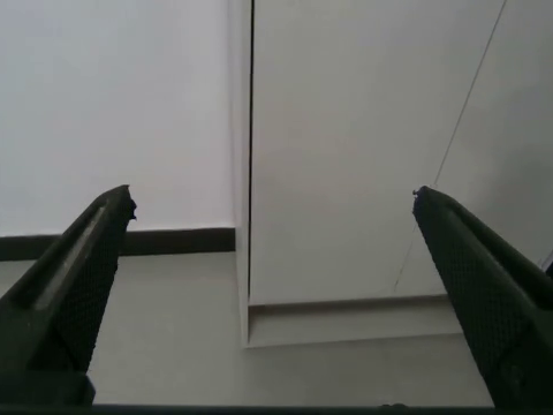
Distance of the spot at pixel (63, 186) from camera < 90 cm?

yes

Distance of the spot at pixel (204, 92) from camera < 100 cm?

yes

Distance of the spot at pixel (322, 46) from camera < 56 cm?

yes

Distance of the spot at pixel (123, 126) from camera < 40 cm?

no

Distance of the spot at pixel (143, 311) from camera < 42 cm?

no

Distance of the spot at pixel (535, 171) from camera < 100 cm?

yes

